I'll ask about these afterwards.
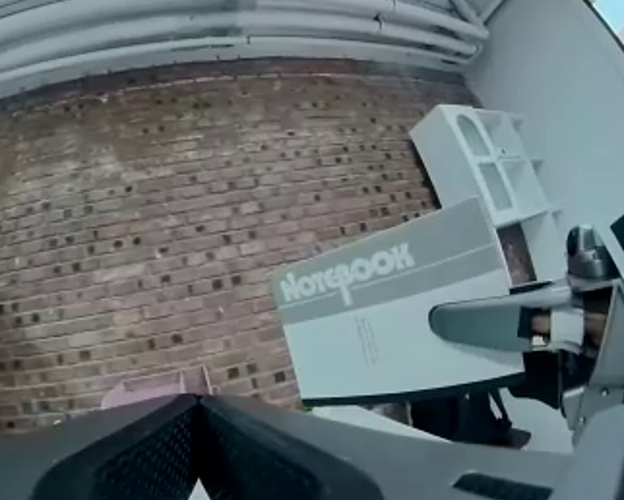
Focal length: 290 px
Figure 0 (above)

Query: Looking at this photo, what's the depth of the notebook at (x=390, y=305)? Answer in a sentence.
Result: Seen from the camera, the notebook at (x=390, y=305) lies at a depth of 9.7 inches.
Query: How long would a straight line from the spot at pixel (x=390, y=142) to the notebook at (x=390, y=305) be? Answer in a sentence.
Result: In the real scene, the spot at pixel (x=390, y=142) and the notebook at (x=390, y=305) are separated by 65.0 inches, point to point.
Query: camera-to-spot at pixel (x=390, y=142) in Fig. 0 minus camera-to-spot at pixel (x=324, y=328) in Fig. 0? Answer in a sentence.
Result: Subtracting the depth of the spot at pixel (x=324, y=328) in Fig. 0 from that of the spot at pixel (x=390, y=142) in Fig. 0 gives 56.6 inches.
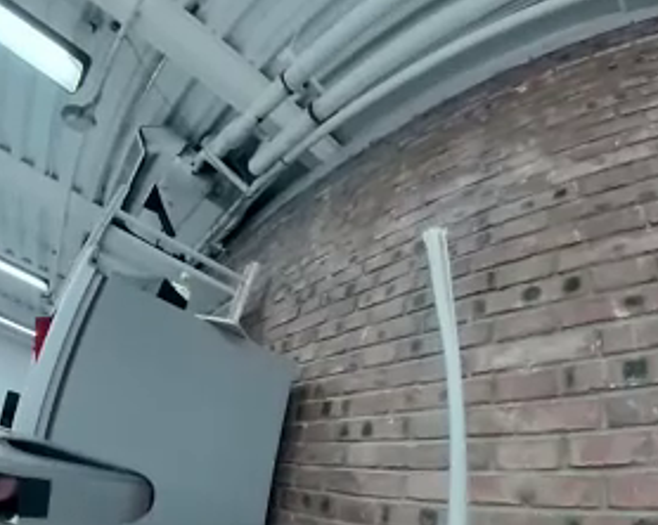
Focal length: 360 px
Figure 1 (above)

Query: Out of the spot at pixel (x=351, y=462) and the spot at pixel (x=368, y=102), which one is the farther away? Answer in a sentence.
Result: From the camera's viewpoint, the farther of the spot at pixel (x=351, y=462) and the spot at pixel (x=368, y=102) is the spot at pixel (x=368, y=102).
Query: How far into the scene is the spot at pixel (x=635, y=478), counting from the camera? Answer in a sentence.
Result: The spot at pixel (x=635, y=478) lies at roughly 11.2 inches from the camera.
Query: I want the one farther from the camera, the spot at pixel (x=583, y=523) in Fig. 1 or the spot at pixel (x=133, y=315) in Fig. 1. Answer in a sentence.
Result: In terms of distance to the camera, between the spot at pixel (x=583, y=523) in Fig. 1 and the spot at pixel (x=133, y=315) in Fig. 1 the larger belongs to the spot at pixel (x=133, y=315) in Fig. 1.
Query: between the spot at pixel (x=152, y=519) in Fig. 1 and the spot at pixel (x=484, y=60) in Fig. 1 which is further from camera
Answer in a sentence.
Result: Of the spot at pixel (x=152, y=519) in Fig. 1 and the spot at pixel (x=484, y=60) in Fig. 1, the one with the larger depth is the spot at pixel (x=484, y=60) in Fig. 1.
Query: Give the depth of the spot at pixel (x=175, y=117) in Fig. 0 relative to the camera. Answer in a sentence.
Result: Measured from the camera, the spot at pixel (x=175, y=117) in Fig. 0 is 47.6 inches away.
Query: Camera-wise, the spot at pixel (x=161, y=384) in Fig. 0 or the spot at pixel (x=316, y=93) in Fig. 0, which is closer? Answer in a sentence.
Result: From the camera's viewpoint, the closer of the spot at pixel (x=161, y=384) in Fig. 0 and the spot at pixel (x=316, y=93) in Fig. 0 is the spot at pixel (x=161, y=384) in Fig. 0.
